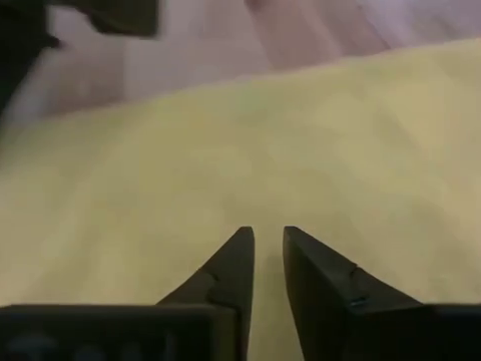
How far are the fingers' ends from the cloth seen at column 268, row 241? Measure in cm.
2 centimetres
